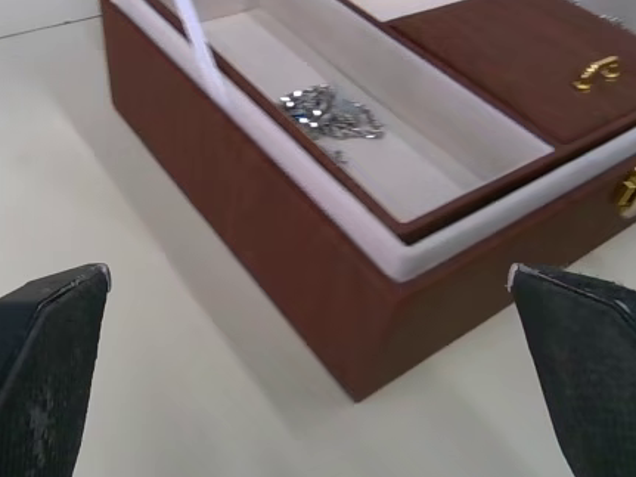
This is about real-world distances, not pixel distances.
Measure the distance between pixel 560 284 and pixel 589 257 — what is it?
15.0 centimetres

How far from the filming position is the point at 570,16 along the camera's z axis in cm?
22.7

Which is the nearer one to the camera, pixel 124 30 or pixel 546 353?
pixel 546 353

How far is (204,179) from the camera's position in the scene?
198 mm

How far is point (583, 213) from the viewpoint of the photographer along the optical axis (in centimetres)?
18.3

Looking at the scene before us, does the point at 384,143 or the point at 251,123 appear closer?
the point at 251,123

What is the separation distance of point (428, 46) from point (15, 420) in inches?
6.93

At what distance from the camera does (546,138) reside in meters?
0.171

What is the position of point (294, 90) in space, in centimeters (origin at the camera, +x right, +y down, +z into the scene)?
(-0.9, -5.5, 21.6)

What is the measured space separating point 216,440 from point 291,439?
21mm

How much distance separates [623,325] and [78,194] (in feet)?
0.614

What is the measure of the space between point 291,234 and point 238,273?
0.041m

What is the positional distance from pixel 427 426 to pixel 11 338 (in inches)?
5.16

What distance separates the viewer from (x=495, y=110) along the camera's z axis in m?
0.179

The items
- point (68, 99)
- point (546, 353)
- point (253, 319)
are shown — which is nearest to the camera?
point (546, 353)

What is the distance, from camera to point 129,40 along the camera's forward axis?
207 mm

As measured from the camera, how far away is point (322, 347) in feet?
0.566

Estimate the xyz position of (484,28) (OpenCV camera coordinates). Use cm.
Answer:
(5.9, -7.4, 21.2)

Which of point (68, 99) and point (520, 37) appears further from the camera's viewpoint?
point (68, 99)

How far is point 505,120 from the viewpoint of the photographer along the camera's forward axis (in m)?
0.177

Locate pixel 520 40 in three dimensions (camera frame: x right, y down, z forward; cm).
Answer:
(6.9, -6.9, 20.8)

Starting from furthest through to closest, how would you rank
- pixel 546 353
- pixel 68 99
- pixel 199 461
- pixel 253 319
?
pixel 68 99 → pixel 253 319 → pixel 199 461 → pixel 546 353

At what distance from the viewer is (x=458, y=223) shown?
143 mm
